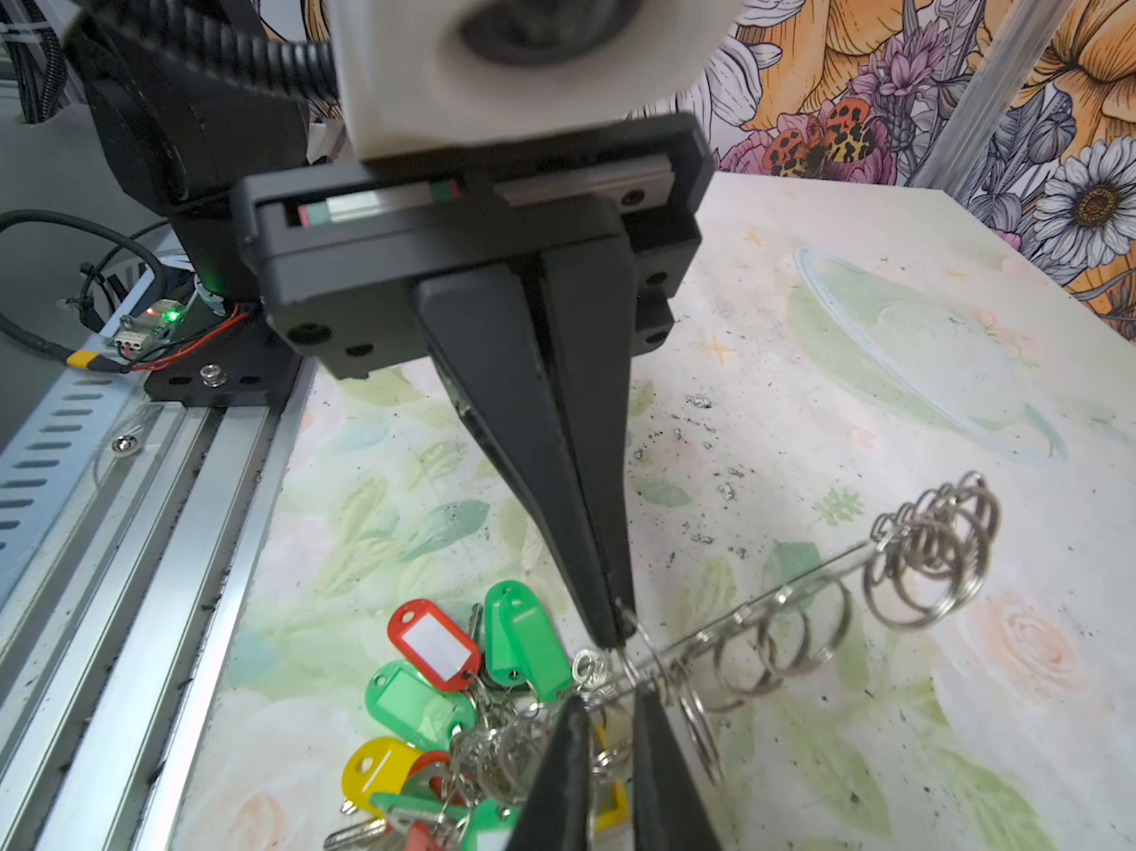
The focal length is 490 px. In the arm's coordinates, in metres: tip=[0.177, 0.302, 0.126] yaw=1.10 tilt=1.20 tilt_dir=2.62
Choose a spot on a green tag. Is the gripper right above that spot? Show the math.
Green tag: at (424, 713)
Spot straight below the gripper: (564, 814)
Error right in the picture ≈ -0.055 m
Error up in the picture ≈ 0.026 m
Picture right, in the arm's axes = (cos(yaw), sin(yaw)) = (cos(1.10), sin(1.10)) = (0.454, 0.891)
Picture up, in the arm's axes = (-sin(yaw), cos(yaw)) = (-0.891, 0.454)
Move = error right · picture right + error up · picture up = -0.055 · (0.454, 0.891) + 0.026 · (-0.891, 0.454) = (-0.048, -0.037) m
Goal = tip + move = (0.177, 0.302) + (-0.048, -0.037) = (0.129, 0.265) m
Distance to move = √((-0.048)² + (-0.037)²) = 0.061 m
Lined up (within 0.02 m)? 0.061 ≥ 0.02, so no
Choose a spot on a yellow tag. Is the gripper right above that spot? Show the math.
Yellow tag: at (380, 765)
Spot straight below the gripper: (564, 814)
Error right in the picture ≈ -0.067 m
Error up in the picture ≈ 0.011 m
Picture right, in the arm's axes = (cos(yaw), sin(yaw)) = (cos(1.10), sin(1.10)) = (0.454, 0.891)
Picture up, in the arm's axes = (-sin(yaw), cos(yaw)) = (-0.891, 0.454)
Move = error right · picture right + error up · picture up = -0.067 · (0.454, 0.891) + 0.011 · (-0.891, 0.454) = (-0.040, -0.055) m
Goal = tip + move = (0.177, 0.302) + (-0.040, -0.055) = (0.137, 0.247) m
Distance to move = √((-0.040)² + (-0.055)²) = 0.068 m
Lined up (within 0.02 m)? 0.068 ≥ 0.02, so no
